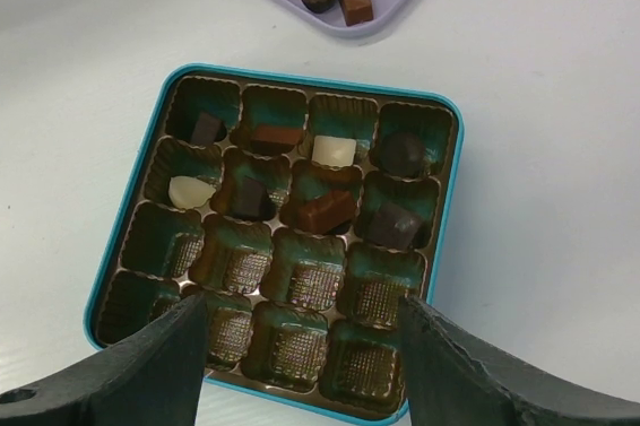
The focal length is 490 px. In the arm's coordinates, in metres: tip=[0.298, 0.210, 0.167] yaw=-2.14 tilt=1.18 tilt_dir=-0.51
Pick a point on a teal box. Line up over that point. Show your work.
Teal box: at (300, 287)
Going straight down, the gripper lands at: (330, 342)
Offset right in the image ≈ -0.020 m
Offset up in the image ≈ 0.036 m
Image right, in the arm's axes = (cos(yaw), sin(yaw)) = (cos(-2.14), sin(-2.14)) = (-0.539, -0.842)
Image up, in the arm's axes = (-sin(yaw), cos(yaw)) = (0.842, -0.539)
Move = offset right × image right + offset up × image up = -0.020 × (-0.539, -0.842) + 0.036 × (0.842, -0.539) = (0.041, -0.003) m
Goal = tip + move = (0.298, 0.210) + (0.041, -0.003) = (0.339, 0.207) m
Length of the move = √(0.041² + (-0.003)²) = 0.041 m
Lined up to begin with (within 0.02 m)? 0.041 ≥ 0.02, so no
